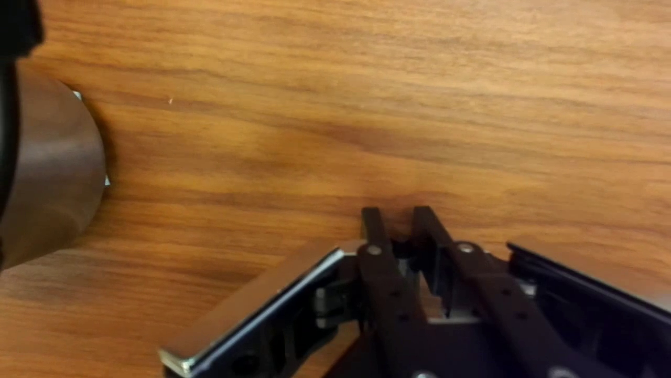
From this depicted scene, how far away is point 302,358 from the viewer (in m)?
0.101

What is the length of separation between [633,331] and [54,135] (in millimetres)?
204

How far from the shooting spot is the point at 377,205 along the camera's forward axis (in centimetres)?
18.7

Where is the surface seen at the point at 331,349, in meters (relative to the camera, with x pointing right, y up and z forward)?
(-0.001, -0.049, 0.118)

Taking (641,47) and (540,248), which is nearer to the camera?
(540,248)

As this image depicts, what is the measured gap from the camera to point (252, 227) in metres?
0.192

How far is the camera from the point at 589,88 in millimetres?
175

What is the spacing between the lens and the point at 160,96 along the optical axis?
7.47 inches

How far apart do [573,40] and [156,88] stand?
197mm

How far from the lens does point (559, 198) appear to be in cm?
18.1

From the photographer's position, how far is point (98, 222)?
198mm

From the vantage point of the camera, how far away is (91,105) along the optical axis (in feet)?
0.630

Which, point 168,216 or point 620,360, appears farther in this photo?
point 168,216

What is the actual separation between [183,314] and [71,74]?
0.133m

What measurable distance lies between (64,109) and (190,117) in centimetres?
5.1

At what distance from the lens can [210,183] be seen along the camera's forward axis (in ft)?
0.629

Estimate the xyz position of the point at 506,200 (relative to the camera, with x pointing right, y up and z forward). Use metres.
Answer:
(0.081, -0.005, 0.183)

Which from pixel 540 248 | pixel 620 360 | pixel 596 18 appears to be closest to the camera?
pixel 620 360

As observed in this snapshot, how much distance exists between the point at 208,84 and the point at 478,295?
0.154 m

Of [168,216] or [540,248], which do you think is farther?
[168,216]

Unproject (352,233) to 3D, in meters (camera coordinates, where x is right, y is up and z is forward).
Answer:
(0.008, -0.021, 0.188)

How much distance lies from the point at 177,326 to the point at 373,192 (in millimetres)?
123

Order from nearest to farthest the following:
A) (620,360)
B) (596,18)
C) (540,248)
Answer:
1. (620,360)
2. (540,248)
3. (596,18)
